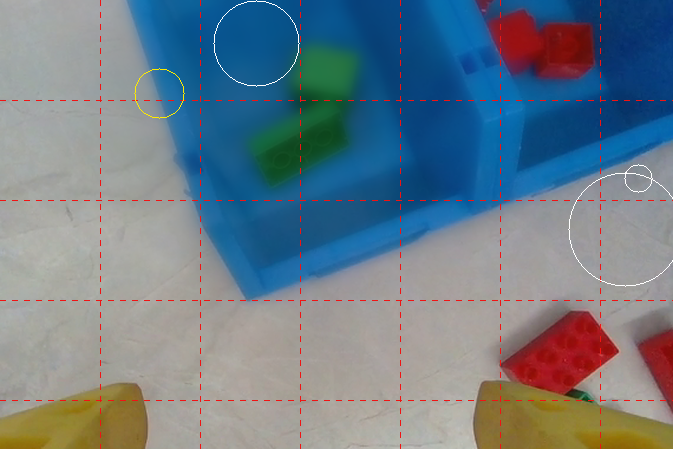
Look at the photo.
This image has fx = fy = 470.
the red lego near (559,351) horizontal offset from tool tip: 0.162 m right
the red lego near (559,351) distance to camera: 0.292 m
